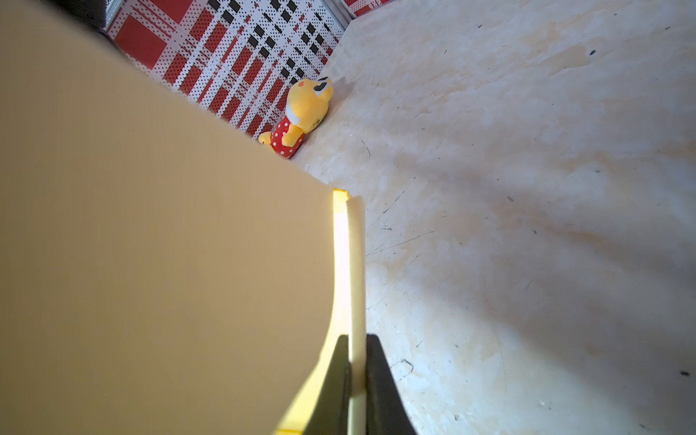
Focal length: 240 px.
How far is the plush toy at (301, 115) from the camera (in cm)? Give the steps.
Real span ≈ 7.3 cm
Edges: (286, 105), (317, 125)
Apparent span = √((317 − 286)² + (125 − 105)²) = 37 px
Depth = focal length × real span / apparent span = 240 × 7.3 / 37 = 47.4 cm
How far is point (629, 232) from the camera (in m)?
0.157
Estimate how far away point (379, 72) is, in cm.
46.4
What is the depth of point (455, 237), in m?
0.234
